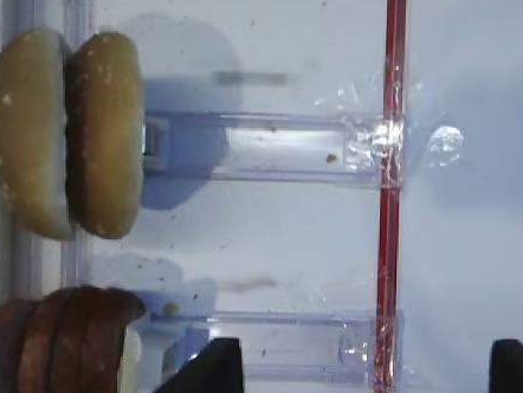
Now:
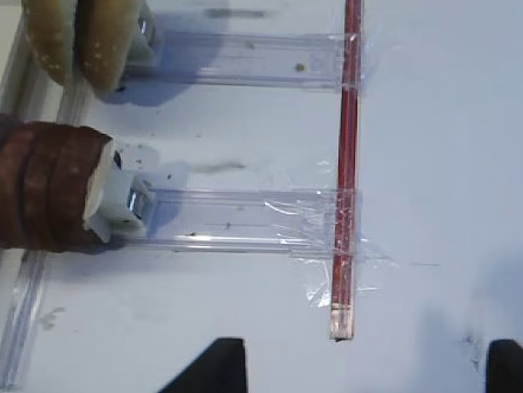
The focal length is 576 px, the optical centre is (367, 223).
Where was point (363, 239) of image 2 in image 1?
[405, 367]
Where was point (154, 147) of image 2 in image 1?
[175, 262]
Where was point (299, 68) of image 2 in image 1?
[331, 158]
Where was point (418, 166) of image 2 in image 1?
[465, 281]
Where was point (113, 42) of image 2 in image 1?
[118, 222]
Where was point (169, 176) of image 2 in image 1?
[196, 297]
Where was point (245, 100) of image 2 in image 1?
[271, 199]
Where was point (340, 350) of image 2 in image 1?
out of view
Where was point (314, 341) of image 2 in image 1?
out of view
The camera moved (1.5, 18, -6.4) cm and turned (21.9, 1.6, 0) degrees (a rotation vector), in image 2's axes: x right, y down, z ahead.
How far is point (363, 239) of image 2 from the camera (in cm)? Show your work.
Same point in image 1: (405, 367)
Lens distortion: small
With the camera's turn undone = (405, 367) rotated by (-21.9, -1.6, 0) degrees = (395, 640)
Parallax in y = 640 - 239 = 401 px
Pixels from centre = 640 - 223 = 417 px
Depth = (focal length · move down - pixels from centre · move ahead) / parallax = (576 · 18 - 417 · (-6.4)) / 401 = (10368 - (-2668.8)) / 401 = 13036.8 / 401 = 32.5 cm
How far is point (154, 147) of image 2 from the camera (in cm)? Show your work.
Same point in image 1: (175, 262)
Lens distortion: small
With the camera's turn undone = (175, 262) rotated by (-21.9, -1.6, 0) degrees = (135, 503)
Parallax in y = 503 - 147 = 356 px
Pixels from centre = 503 - 223 = 280 px
Depth = (focal length · move down - pixels from centre · move ahead) / parallax = (576 · 18 - 280 · (-6.4)) / 356 = (10368 - (-1792)) / 356 = 12160 / 356 = 34.2 cm
